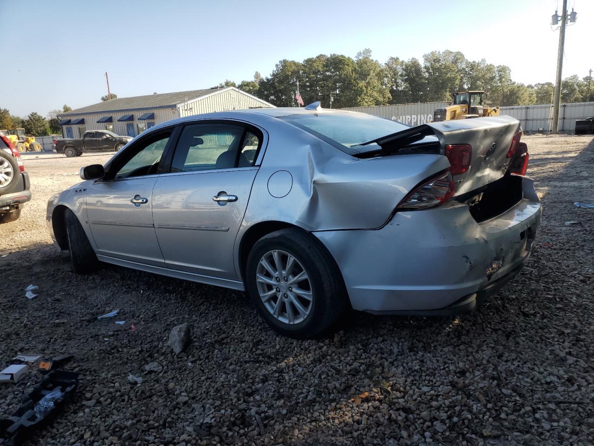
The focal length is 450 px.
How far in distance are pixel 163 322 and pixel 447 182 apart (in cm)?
240

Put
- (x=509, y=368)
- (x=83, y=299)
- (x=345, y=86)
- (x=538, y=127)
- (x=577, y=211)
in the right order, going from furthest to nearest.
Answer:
(x=345, y=86) → (x=538, y=127) → (x=577, y=211) → (x=83, y=299) → (x=509, y=368)

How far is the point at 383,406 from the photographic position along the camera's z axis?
2.32m

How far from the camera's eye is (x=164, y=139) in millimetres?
3893

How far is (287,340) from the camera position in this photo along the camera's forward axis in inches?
121

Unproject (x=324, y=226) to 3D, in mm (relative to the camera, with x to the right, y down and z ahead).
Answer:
(166, 21, 2682)

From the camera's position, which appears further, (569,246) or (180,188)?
(569,246)

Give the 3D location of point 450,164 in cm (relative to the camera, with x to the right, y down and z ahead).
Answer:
(84, -32, 245)

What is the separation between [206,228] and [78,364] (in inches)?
48.0

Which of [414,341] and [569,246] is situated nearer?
[414,341]

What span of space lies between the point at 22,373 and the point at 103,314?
39.0 inches

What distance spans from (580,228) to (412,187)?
3970 millimetres

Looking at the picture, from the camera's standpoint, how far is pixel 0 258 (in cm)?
545

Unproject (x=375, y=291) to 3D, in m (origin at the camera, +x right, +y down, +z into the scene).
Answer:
(0.45, 0.39, 2.58)

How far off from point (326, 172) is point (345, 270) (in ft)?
1.96

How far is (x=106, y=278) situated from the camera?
464 cm

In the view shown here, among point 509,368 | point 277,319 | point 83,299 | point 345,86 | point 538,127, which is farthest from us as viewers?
point 345,86

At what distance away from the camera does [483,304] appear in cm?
336

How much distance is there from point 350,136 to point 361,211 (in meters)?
0.85

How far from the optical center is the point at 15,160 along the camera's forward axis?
6.99m

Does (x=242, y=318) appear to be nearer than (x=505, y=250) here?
No

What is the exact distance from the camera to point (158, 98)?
153 ft

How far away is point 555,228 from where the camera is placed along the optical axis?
5340 mm
